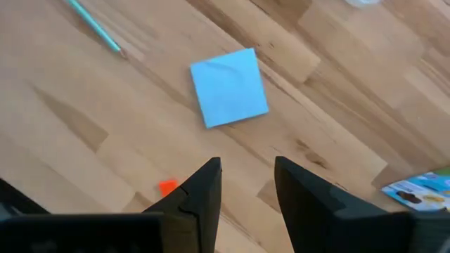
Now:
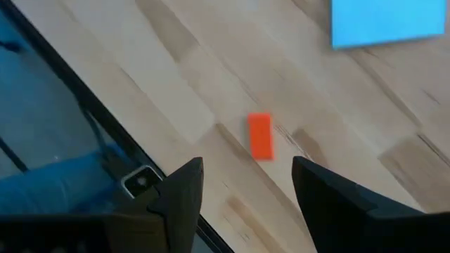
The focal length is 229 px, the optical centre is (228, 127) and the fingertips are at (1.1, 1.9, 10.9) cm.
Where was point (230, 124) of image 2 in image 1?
[147, 191]
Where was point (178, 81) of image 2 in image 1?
[97, 166]
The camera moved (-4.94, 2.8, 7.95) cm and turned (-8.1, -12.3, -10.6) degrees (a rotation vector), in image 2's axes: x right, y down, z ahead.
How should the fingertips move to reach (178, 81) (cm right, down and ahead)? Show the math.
Same point in image 1: (97, 166)
Lens distortion: small
Corrected for the turn = (97, 166) rotated by (8.1, 12.3, 10.6) degrees = (155, 113)
Shift in y = 113 - 81 = 32 px
Pixels from centre = 113 - 127 = -14 px
Depth = (focal length * move down - pixels from centre * move ahead) / shift = (229 * 2.8 - (-14) * 7.95) / 32 = (641.2 - (-111.3)) / 32 = 752.5 / 32 = 23.5 cm
Right of the camera = (x - centre x) * depth / focal length = (178 - 228) * 23.5 / 229 = -5.1 cm
Down from the camera = (y - centre y) * depth / focal length = (81 - 127) * 23.5 / 229 = -4.7 cm
Offset = (right, down, depth) - fingertips = (-5.1, -4.7, 23.5) - (1.1, 1.9, 10.9) = (-6.2, -6.6, 12.6) cm
Would the fingertips close on that exact spot? no
